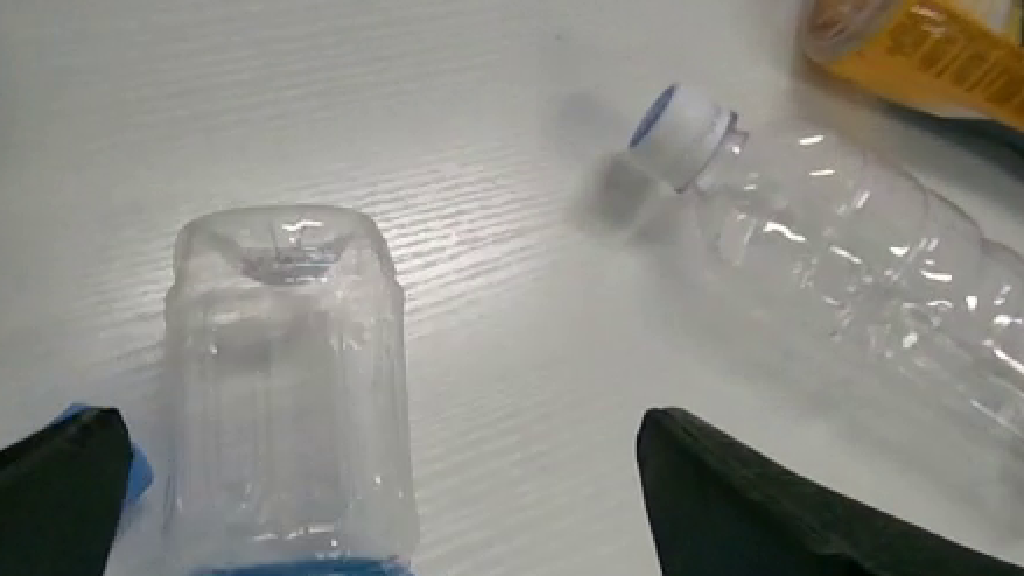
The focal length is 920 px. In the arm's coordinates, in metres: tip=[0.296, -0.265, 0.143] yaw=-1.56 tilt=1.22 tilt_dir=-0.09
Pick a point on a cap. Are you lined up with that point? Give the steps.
Cap: pixel (684, 127)
Where the gripper would land if it went straight down: (299, 495)
Offset right in the picture ≈ 0.122 m
Offset up in the picture ≈ 0.123 m
Picture right, in the arm's axes = (cos(yaw), sin(yaw)) = (cos(-1.56), sin(-1.56)) = (0.011, -1.000)
Picture up, in the arm's axes = (-sin(yaw), cos(yaw)) = (1.000, 0.011)
Move = offset right × picture right + offset up × picture up = 0.122 × (0.011, -1.000) + 0.123 × (1.000, 0.011) = (0.124, -0.121) m
New position = tip + move = (0.296, -0.265) + (0.124, -0.121) = (0.420, -0.386) m
Length of the move = √(0.124² + (-0.121)²) = 0.173 m
Lined up (within 0.02 m)? 0.173 ≥ 0.02, so no
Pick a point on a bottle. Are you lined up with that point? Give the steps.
Bottle: pixel (810, 220)
Where the gripper would land if it went straight down: (299, 495)
Offset right in the picture ≈ 0.185 m
Offset up in the picture ≈ 0.106 m
Picture right, in the arm's axes = (cos(yaw), sin(yaw)) = (cos(-1.56), sin(-1.56)) = (0.011, -1.000)
Picture up, in the arm's axes = (-sin(yaw), cos(yaw)) = (1.000, 0.011)
Move = offset right × picture right + offset up × picture up = 0.185 × (0.011, -1.000) + 0.106 × (1.000, 0.011) = (0.108, -0.184) m
New position = tip + move = (0.296, -0.265) + (0.108, -0.184) = (0.404, -0.449) m
Length of the move = √(0.108² + (-0.184)²) = 0.213 m
Lined up (within 0.02 m)? 0.213 ≥ 0.02, so no
